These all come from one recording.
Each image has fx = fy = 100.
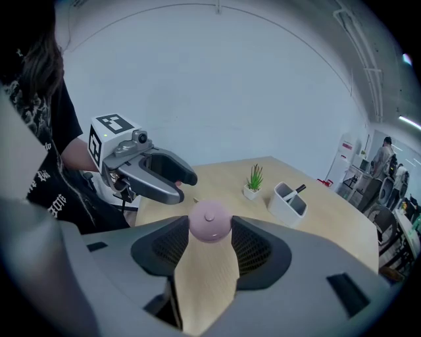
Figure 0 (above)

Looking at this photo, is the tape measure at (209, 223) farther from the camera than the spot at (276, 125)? No.
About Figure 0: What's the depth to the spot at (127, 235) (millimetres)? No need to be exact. Approximately 44 mm.
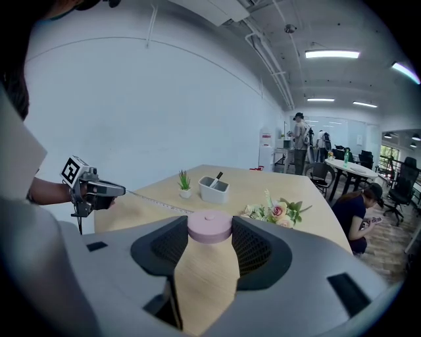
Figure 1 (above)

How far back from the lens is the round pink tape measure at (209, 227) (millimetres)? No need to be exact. Maybe 103 mm.
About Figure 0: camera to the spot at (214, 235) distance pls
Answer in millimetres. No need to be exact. Roughly 96 mm from the viewpoint.
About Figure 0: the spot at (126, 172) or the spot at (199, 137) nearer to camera The spot at (126, 172) is in front.
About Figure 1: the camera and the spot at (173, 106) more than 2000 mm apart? No.
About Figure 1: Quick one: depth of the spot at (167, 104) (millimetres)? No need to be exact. Maybe 798 mm.
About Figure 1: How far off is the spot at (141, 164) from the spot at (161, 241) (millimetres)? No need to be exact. ~875 mm
